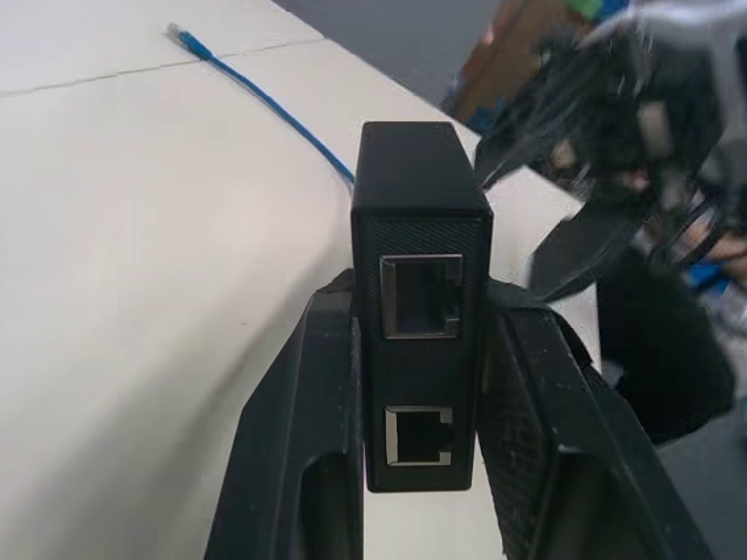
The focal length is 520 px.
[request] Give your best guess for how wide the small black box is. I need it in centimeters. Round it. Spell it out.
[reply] Two centimetres
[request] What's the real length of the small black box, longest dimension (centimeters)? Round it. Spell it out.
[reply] Seven centimetres
